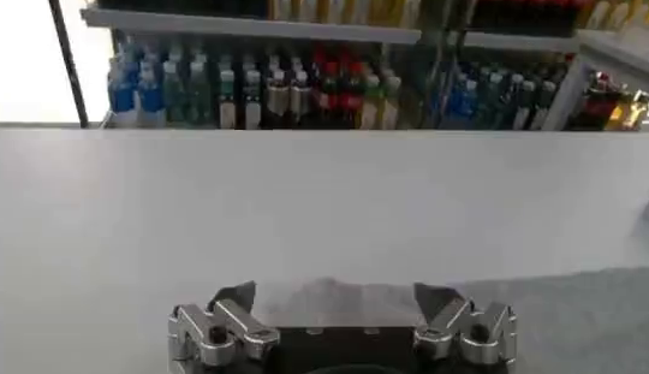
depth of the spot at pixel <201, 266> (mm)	249
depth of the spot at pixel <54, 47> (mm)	1579
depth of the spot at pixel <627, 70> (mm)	965
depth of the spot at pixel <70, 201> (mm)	283
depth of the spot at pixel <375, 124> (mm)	1288
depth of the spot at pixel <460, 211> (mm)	334
